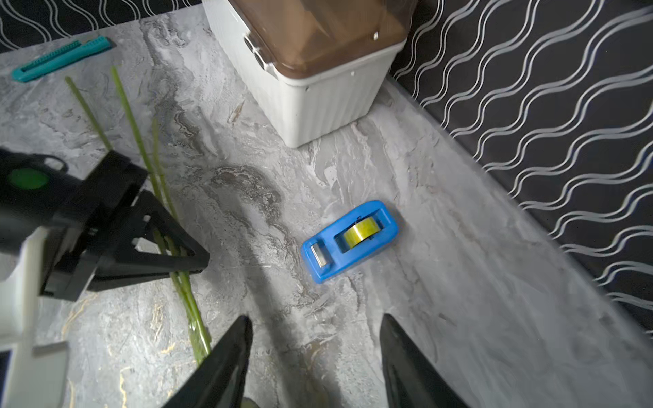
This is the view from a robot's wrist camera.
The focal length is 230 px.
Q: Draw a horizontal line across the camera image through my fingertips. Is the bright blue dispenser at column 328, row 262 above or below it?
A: above
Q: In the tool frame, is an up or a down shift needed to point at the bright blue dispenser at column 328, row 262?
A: down
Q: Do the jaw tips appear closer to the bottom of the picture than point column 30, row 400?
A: no
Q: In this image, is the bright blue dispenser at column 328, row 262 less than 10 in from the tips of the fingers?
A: yes
